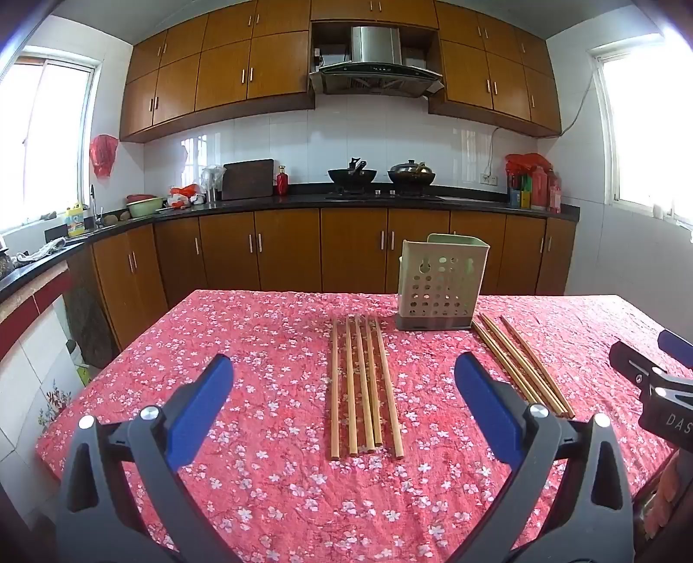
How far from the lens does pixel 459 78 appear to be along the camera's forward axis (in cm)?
130.9

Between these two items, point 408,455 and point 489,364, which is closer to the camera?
point 408,455

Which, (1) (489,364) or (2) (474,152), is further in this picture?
(2) (474,152)

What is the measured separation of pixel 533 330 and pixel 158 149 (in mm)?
2788

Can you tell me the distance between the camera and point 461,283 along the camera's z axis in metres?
0.381

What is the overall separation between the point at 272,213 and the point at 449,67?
1578 mm

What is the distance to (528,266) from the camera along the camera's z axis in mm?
1569

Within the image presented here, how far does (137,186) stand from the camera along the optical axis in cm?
174.8

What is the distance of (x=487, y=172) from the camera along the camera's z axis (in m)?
1.886

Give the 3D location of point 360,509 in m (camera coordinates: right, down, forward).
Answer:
(0.012, 0.175, 0.151)

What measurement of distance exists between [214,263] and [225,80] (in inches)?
50.82

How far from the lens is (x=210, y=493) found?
0.148 metres

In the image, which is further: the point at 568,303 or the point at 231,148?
the point at 231,148

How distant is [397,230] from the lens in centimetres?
149.2

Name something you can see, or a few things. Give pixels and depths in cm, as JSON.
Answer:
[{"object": "perforated pale-green utensil holder", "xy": [440, 284], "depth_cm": 38.3}, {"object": "red floral cloth", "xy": [269, 355], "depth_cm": 34.8}]

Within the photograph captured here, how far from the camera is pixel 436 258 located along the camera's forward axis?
1.200 feet

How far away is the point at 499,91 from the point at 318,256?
180.7 centimetres

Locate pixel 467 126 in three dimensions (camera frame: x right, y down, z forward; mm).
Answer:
(1011, -1295, 1757)
